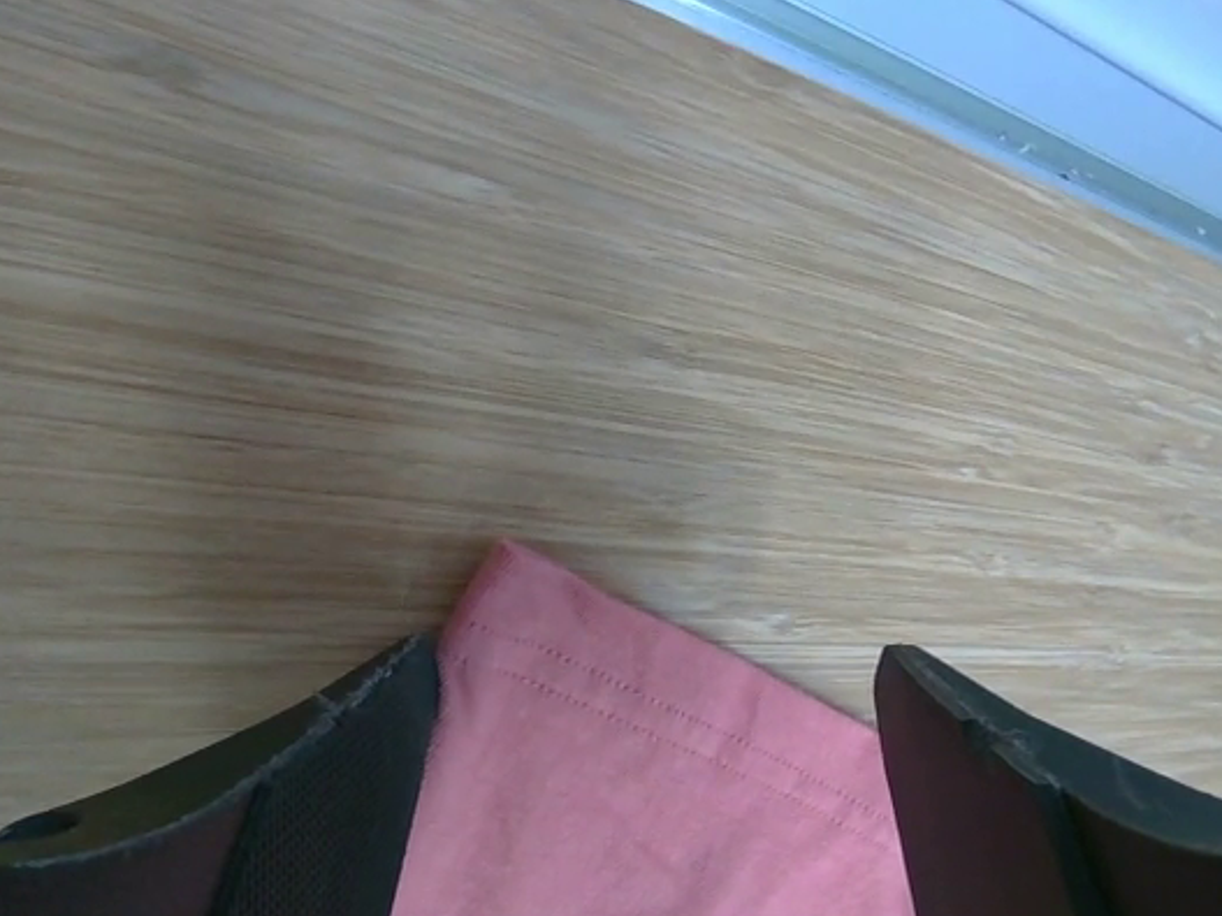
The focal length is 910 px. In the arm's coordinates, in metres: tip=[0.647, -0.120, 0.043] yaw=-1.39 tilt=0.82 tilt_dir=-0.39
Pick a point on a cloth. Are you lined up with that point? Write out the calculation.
Cloth: pixel (657, 893)
Spot straight below the gripper: (605, 617)
Gap right in the picture ≈ 0.012 m
Gap up in the picture ≈ -0.062 m
Picture right, in the arm's axes = (cos(yaw), sin(yaw)) = (cos(-1.39), sin(-1.39)) = (0.180, -0.984)
Picture up, in the arm's axes = (-sin(yaw), cos(yaw)) = (0.984, 0.180)
Move = gap right × picture right + gap up × picture up = 0.012 × (0.180, -0.984) + (-0.062) × (0.984, 0.180) = (-0.059, -0.023) m
Goal = tip + move = (0.647, -0.120) + (-0.059, -0.023) = (0.588, -0.143) m
Distance to move = √((-0.059)² + (-0.023)²) = 0.063 m
Lined up (within 0.02 m)? 0.063 ≥ 0.02, so no
